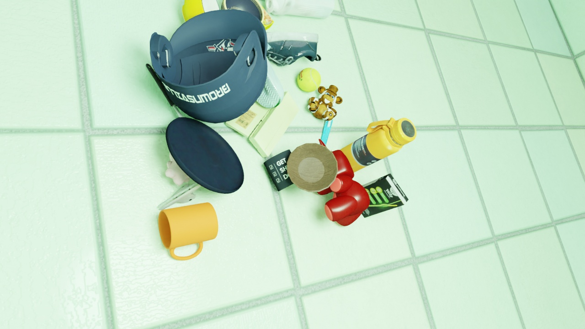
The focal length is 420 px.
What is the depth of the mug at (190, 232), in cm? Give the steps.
Opposite edges: (158, 230), (218, 230)
True size ≈ 11.9 cm
Size in the image = 218 - 158 = 60 px
Depth = focal length · true size / size in the image = 420 · 11.9 / 60 = 83.3 cm
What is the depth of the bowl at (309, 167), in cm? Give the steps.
Opposite edges: (287, 167), (337, 167)
True size ≈ 11.6 cm
Size in the image = 337 - 287 = 50 px
Depth = focal length · true size / size in the image = 420 · 11.6 / 50 = 97.4 cm
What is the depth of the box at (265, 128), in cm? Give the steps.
Opposite edges: (289, 93), (248, 140)
True size ≈ 15.6 cm
Size in the image = √((289 - 248)² + (140 - 93)²) = 62 px
Depth = focal length · true size / size in the image = 420 · 15.6 / 62 = 105.7 cm
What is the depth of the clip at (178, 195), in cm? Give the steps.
Opposite edges: (160, 210), (198, 184)
True size ≈ 9.5 cm
Size in the image = √((198 - 160)² + (210 - 184)²) = 46 px
Depth = focal length · true size / size in the image = 420 · 9.5 / 46 = 86.7 cm
